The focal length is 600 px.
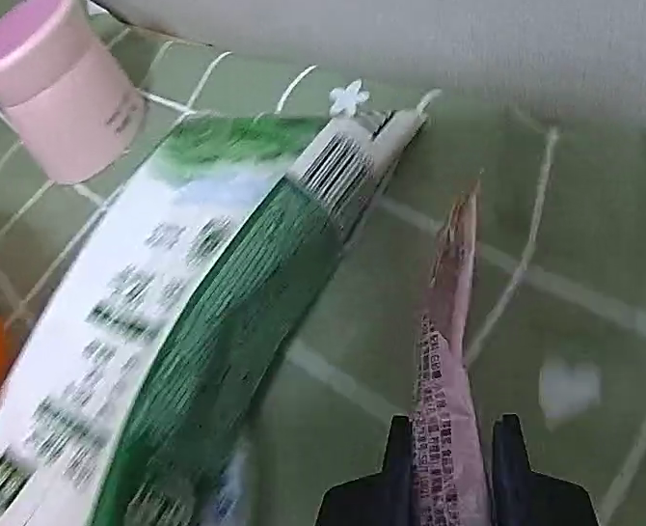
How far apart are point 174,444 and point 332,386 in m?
0.043

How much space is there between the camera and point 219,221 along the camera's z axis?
0.146 m

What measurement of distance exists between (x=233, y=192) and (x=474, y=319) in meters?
0.068

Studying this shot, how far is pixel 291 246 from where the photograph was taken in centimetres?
14.5

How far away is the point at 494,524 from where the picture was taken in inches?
3.58

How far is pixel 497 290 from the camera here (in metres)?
0.142

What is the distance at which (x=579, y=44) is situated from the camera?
0.127 meters

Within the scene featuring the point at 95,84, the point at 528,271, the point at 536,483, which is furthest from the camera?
the point at 95,84

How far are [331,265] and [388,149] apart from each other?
0.122 feet

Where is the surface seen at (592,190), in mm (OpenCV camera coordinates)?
(63, -18, 130)

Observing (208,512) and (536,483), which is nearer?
(536,483)

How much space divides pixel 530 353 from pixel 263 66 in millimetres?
147

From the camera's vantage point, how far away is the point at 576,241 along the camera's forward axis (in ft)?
0.428

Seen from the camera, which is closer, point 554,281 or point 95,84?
point 554,281

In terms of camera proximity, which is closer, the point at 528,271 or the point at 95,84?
the point at 528,271

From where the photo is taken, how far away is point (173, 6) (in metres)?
0.251

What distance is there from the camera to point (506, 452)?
0.319 feet

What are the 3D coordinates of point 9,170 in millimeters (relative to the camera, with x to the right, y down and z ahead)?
(-157, -46, 264)

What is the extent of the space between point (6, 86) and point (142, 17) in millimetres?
102

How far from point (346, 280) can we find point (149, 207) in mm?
58

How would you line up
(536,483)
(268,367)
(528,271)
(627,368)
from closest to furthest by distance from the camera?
1. (536,483)
2. (627,368)
3. (528,271)
4. (268,367)

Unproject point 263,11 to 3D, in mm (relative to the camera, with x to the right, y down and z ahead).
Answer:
(-25, -93, 208)

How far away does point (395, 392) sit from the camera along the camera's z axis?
14.3 centimetres
